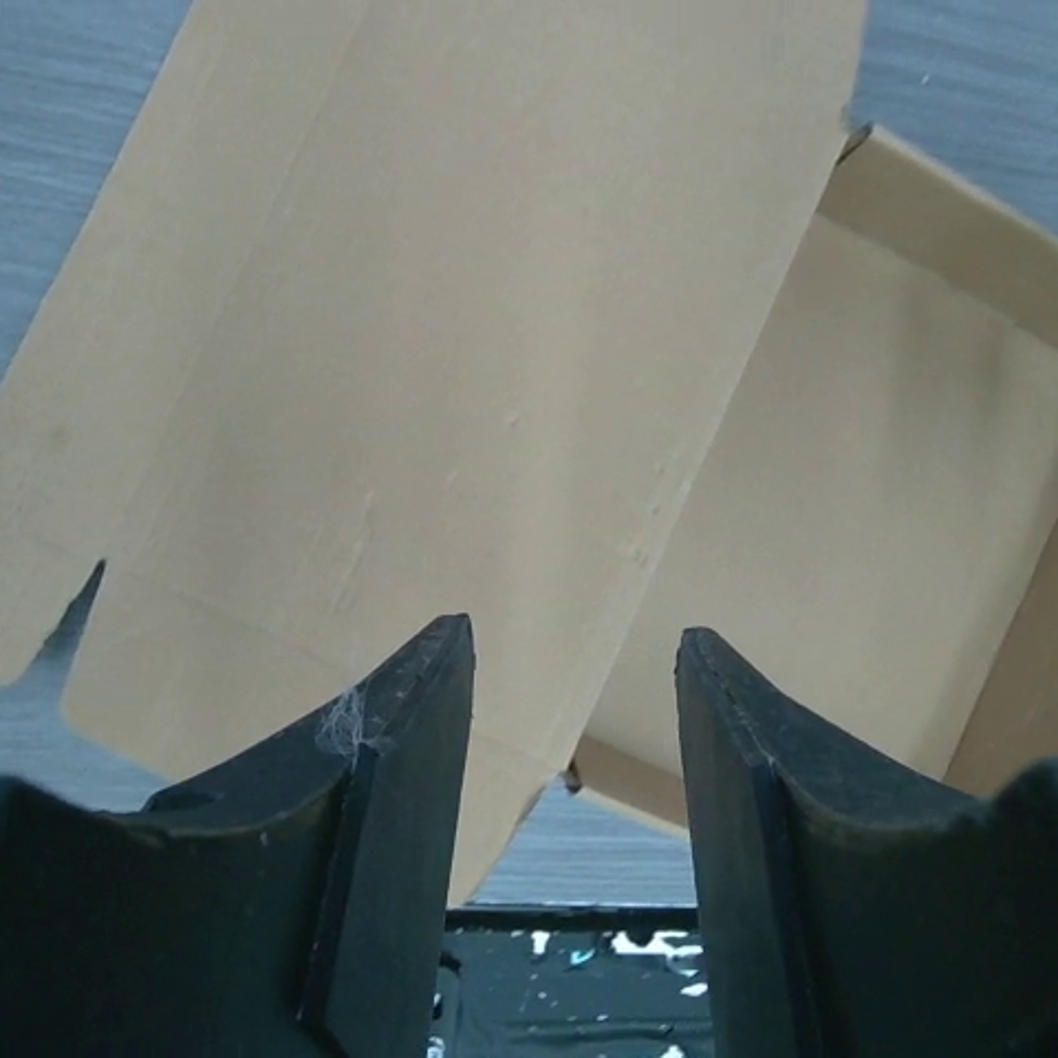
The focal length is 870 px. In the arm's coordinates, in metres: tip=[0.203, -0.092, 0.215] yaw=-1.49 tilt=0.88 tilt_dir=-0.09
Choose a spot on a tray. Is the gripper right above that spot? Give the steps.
Tray: at (909, 486)
Spot straight below the gripper: (466, 563)
Offset right in the picture ≈ 0.195 m
Offset up in the picture ≈ 0.035 m
Picture right, in the arm's axes = (cos(yaw), sin(yaw)) = (cos(-1.49), sin(-1.49)) = (0.081, -0.997)
Picture up, in the arm's axes = (-sin(yaw), cos(yaw)) = (0.997, 0.081)
Move = offset right × picture right + offset up × picture up = 0.195 × (0.081, -0.997) + 0.035 × (0.997, 0.081) = (0.051, -0.192) m
Goal = tip + move = (0.203, -0.092) + (0.051, -0.192) = (0.254, -0.284) m
Distance to move = √(0.051² + (-0.192)²) = 0.199 m
Lined up (within 0.02 m)? 0.199 ≥ 0.02, so no
